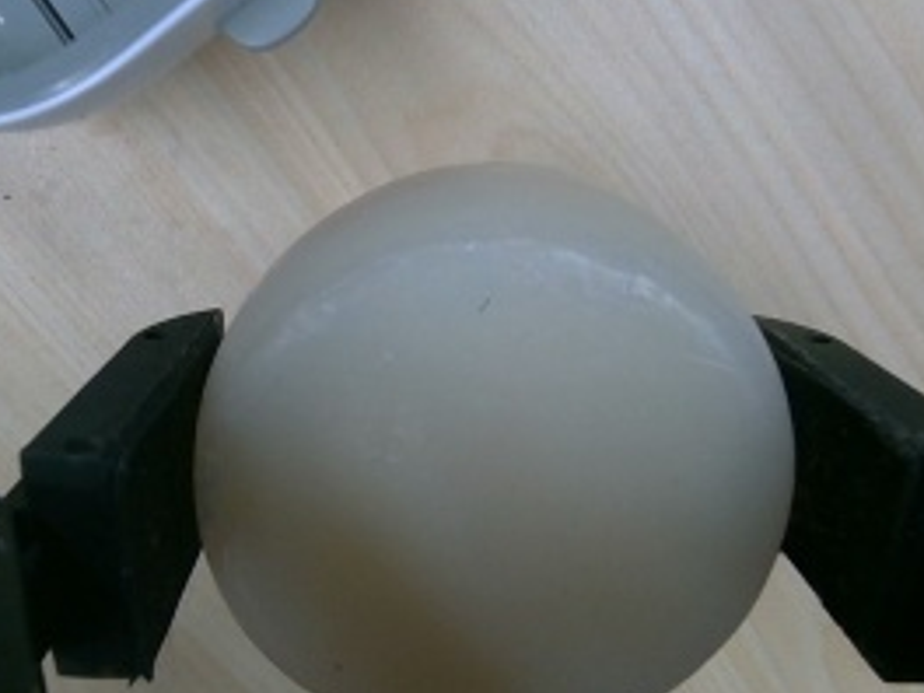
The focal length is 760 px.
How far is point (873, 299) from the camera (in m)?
0.198
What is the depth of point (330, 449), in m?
0.075
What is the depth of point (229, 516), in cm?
7.9
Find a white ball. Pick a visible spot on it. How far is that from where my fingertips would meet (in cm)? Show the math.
Where the fingertips would meet: at (471, 358), depth: about 11.2 cm
White ball: at (498, 442), depth: about 7.4 cm
Forward = object depth - fingertip depth = 7.4 - 11.2 = -3.8 cm
Right of the fingertips: about 0.0 cm
Down from the fingertips: about 0.6 cm
Distance = sqrt(forward^2 + right^2 + down^2) = sqrt((-3.8)^2 + 0.0^2 + 0.6^2) = 3.8 cm
